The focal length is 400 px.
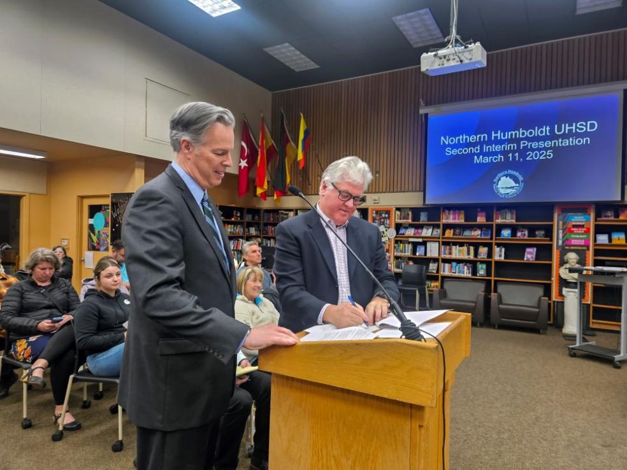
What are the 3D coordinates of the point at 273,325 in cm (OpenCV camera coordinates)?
(-11, 26, 114)

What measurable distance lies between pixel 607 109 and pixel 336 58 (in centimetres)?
484

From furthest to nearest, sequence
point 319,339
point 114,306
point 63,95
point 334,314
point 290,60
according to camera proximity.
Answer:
point 290,60 > point 63,95 > point 114,306 > point 334,314 > point 319,339

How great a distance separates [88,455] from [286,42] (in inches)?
276

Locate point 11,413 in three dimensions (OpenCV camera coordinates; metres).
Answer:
(-2.47, 1.45, 3.24)

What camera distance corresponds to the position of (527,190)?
693 cm

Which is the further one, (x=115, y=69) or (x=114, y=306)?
(x=115, y=69)

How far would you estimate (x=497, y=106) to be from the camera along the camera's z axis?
7242mm

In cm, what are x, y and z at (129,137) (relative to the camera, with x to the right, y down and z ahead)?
(-302, -160, 652)

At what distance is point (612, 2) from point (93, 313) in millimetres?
7998

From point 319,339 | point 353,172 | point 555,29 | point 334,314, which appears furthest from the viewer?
point 555,29

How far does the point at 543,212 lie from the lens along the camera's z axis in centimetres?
711

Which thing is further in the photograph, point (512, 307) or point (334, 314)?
point (512, 307)

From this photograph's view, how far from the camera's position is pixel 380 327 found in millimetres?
1272

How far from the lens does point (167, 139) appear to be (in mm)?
6992

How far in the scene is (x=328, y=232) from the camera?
1842 millimetres

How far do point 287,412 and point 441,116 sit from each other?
296 inches

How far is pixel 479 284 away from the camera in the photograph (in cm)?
721

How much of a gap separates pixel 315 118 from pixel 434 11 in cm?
384

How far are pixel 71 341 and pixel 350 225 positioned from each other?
2.58 meters

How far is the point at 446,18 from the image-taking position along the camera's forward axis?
20.9 feet

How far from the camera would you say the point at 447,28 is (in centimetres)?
672

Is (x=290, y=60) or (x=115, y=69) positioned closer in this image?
(x=115, y=69)
